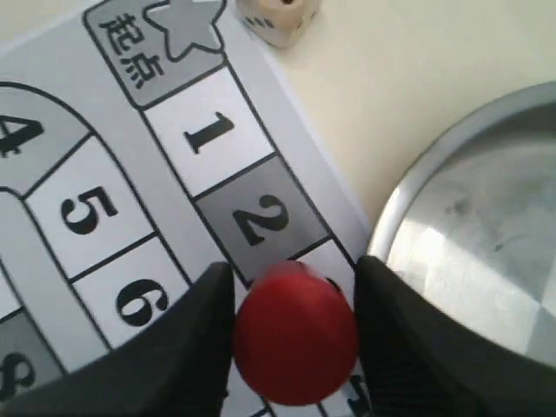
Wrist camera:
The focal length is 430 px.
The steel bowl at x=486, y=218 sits 7.7 in from the camera.
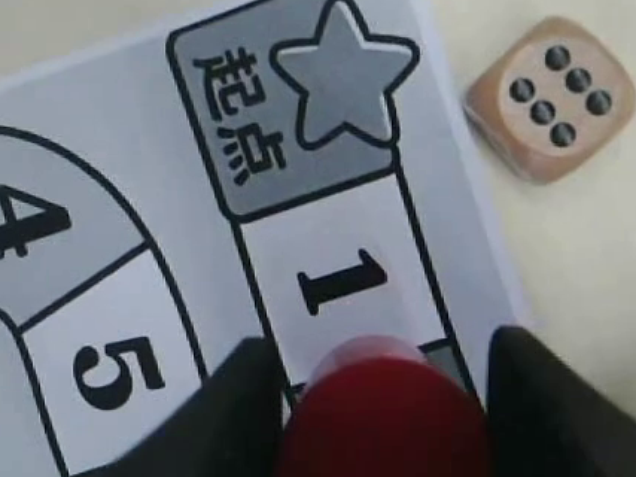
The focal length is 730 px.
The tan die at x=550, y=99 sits 6.1 in from the camera.
